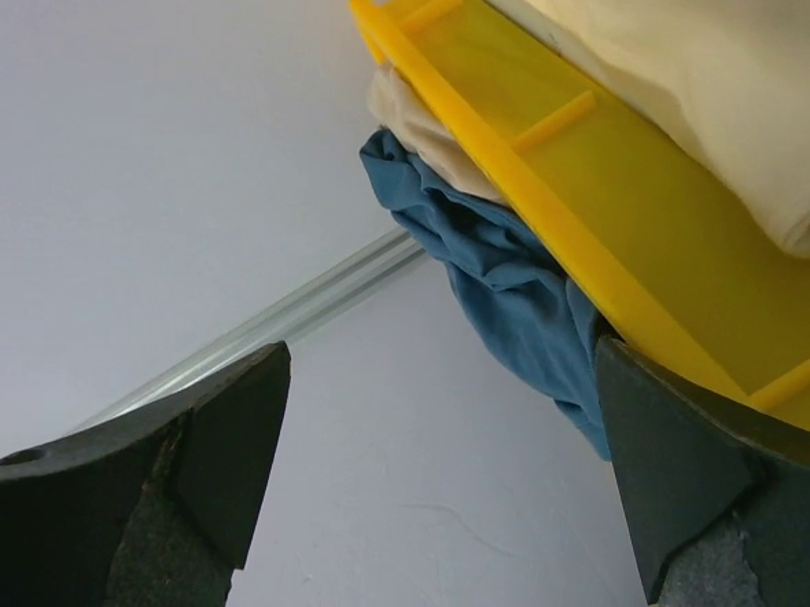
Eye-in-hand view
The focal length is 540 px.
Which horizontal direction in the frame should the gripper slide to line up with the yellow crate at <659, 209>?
right
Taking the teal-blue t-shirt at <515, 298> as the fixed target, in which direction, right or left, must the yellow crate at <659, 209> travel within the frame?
left
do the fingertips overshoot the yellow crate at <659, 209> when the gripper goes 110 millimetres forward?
yes
